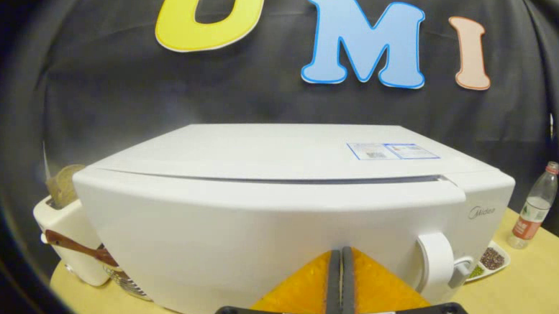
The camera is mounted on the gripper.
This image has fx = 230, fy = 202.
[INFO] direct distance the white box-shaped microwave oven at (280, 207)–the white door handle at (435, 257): 11.0 centimeters
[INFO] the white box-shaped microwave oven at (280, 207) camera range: 13.6 centimeters
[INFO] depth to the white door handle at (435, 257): 11.3 centimeters
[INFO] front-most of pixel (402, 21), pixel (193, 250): Pixel (193, 250)
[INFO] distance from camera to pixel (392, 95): 58.7 centimeters
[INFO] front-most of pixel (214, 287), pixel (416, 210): Pixel (416, 210)
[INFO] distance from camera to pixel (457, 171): 15.2 centimeters
